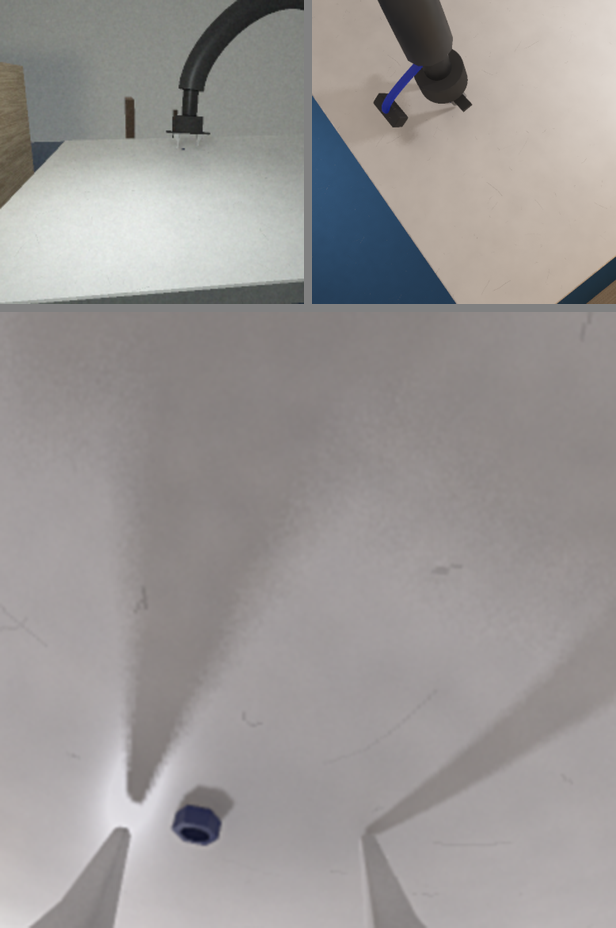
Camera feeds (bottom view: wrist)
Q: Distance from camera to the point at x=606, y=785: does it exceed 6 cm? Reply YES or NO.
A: YES
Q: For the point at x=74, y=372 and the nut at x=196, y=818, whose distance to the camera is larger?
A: the nut at x=196, y=818
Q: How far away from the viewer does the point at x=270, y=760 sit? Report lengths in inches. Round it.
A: roughly 3 in
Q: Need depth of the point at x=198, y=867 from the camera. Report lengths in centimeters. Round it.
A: roughly 12 cm
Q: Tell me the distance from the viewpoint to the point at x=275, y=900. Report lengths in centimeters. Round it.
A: roughly 13 cm
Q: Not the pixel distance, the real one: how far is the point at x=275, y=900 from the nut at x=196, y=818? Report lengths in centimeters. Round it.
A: roughly 6 cm
